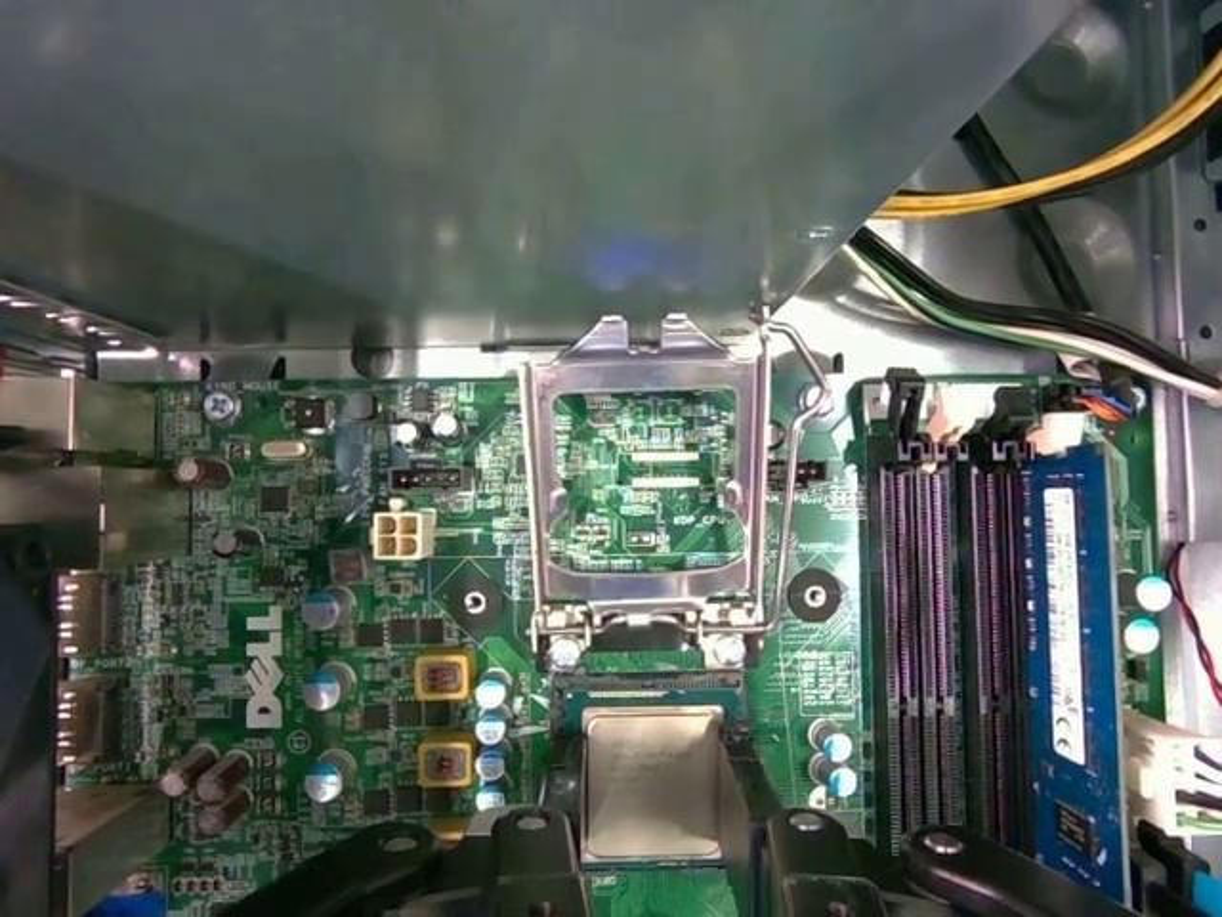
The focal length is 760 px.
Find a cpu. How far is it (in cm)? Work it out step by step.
Position in the image: (653, 774)
Edge pixels: (653, 707), (653, 860)
Span in the image = 860 - 707 = 153 px
Real span ≈ 3.2 cm
Distance from the camera = focal length × real span / span in the image = 760 × 3.2 / 153 = 15.9 cm
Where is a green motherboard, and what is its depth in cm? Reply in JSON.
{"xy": [289, 575], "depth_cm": 16.6}
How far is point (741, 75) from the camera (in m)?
0.065
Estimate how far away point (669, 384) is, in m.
0.149
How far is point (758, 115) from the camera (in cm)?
7.2
